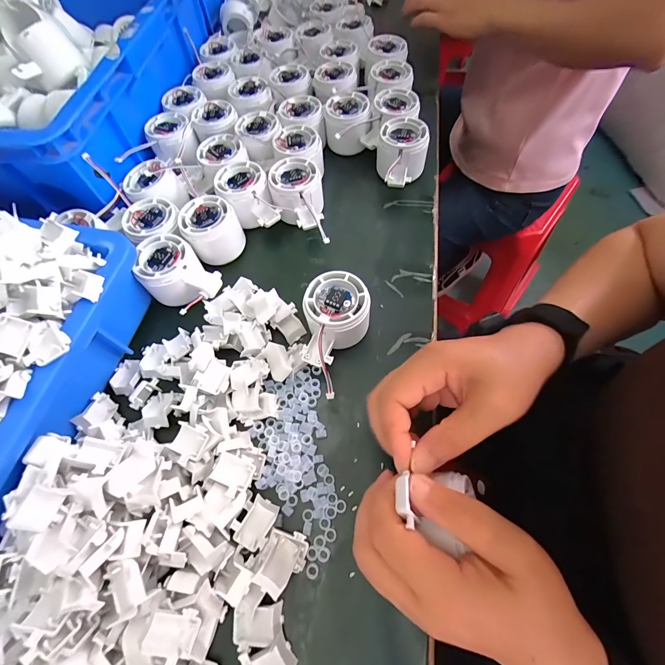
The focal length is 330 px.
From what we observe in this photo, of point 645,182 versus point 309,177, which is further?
point 645,182

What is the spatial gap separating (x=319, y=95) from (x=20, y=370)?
1.534 feet

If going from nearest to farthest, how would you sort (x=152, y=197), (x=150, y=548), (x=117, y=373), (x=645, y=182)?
(x=150, y=548) → (x=117, y=373) → (x=152, y=197) → (x=645, y=182)

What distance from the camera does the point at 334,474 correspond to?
27.1 centimetres

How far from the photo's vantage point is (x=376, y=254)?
37.6 cm

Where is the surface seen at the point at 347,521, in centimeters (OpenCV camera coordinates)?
(1.2, 14.5, 25.4)

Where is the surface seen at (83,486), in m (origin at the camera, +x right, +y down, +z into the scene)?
(-0.166, 0.103, 0.221)

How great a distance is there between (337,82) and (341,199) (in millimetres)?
173

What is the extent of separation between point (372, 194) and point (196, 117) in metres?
0.25

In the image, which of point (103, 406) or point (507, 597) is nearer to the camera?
point (507, 597)

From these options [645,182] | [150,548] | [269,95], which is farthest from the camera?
[645,182]

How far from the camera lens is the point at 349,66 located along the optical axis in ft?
1.49

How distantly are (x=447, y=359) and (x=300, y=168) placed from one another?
280 millimetres

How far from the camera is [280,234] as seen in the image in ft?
1.29

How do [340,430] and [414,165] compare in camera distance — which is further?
[414,165]

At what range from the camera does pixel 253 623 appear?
0.23m

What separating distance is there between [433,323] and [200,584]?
10.96 inches

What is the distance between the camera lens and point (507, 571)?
0.545 feet

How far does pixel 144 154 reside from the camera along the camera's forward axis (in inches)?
16.38

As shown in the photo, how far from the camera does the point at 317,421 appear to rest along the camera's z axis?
11.24 inches

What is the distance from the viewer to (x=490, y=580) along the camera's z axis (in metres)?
0.17

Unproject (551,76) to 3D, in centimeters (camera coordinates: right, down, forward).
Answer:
(33.1, -38.7, 50.3)

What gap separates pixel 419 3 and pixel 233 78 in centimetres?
31.5
